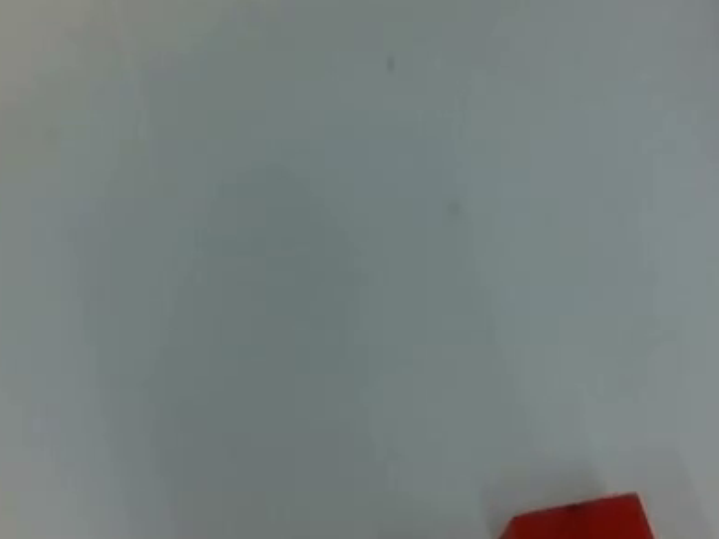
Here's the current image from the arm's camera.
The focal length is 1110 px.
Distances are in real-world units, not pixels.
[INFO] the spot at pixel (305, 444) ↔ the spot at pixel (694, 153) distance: 24.5 centimeters
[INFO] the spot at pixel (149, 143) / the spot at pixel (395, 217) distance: 12.9 centimeters
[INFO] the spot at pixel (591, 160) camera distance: 56.2 centimeters
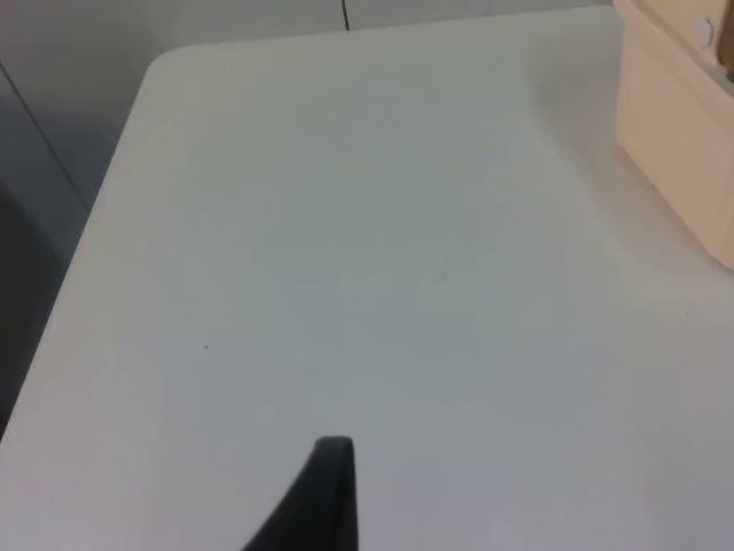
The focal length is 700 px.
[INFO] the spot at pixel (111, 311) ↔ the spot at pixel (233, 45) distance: 37.2 centimeters
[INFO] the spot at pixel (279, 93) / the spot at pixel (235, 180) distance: 13.1 centimeters
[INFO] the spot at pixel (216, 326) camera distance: 51.0 centimeters
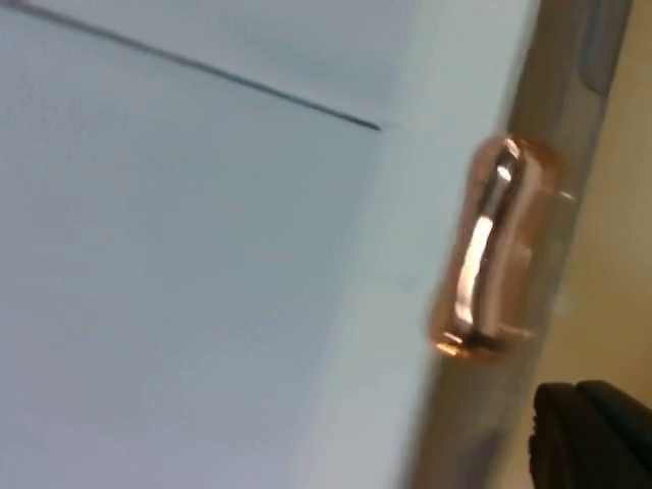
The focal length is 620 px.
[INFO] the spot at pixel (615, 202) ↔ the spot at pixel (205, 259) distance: 25.0 centimeters
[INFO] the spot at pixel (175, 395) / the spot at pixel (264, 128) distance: 20.0 centimeters
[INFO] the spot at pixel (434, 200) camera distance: 45.3 centimeters
